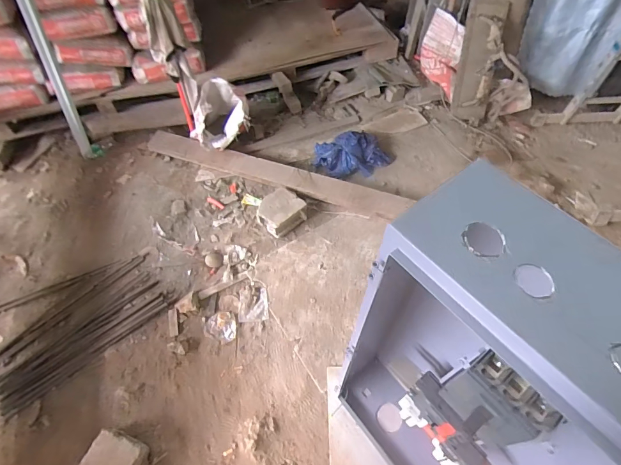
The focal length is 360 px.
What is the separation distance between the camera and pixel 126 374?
53.37 inches

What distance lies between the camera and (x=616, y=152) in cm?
209.6

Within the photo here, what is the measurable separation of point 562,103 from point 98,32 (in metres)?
2.880

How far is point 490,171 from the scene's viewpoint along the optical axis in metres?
0.494

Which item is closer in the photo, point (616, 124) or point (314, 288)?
point (314, 288)

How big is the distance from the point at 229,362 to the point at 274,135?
132.7 centimetres

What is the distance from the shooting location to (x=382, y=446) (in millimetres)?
1196

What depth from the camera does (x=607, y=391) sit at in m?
0.357

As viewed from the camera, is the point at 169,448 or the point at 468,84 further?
the point at 468,84

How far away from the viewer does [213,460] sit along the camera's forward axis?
3.964 feet

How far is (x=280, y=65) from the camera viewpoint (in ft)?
7.255

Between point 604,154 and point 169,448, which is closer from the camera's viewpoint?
point 169,448

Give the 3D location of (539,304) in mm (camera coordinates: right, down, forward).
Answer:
(261, 83, 411)

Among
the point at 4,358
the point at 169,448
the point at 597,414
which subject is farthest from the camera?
the point at 4,358

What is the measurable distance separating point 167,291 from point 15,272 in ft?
2.709

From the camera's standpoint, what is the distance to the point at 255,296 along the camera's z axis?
60.66 inches

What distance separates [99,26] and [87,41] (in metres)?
0.117

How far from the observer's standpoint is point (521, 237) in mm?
458

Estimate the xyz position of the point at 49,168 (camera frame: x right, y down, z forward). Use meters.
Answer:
(-1.640, -0.403, 2.263)

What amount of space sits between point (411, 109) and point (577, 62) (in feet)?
3.410

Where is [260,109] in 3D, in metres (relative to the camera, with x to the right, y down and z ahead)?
(-0.326, -0.800, 2.344)

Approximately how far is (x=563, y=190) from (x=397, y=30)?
1421 millimetres

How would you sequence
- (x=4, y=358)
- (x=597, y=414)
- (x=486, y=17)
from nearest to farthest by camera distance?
(x=597, y=414) → (x=4, y=358) → (x=486, y=17)
